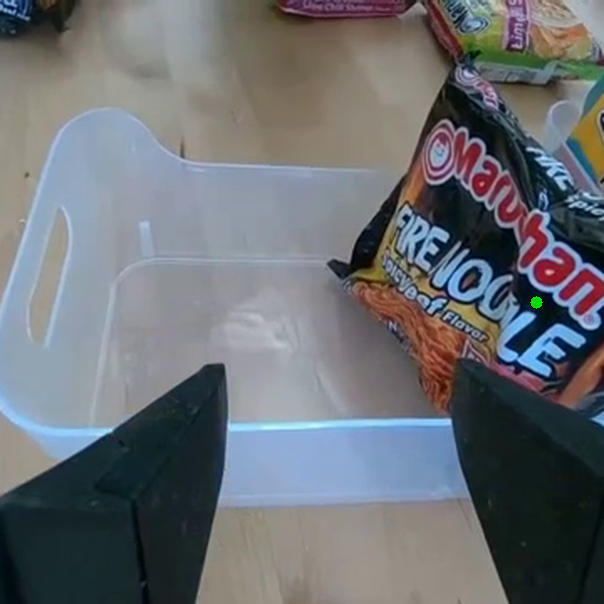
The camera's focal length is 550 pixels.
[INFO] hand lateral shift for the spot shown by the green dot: right by 6.4 centimetres
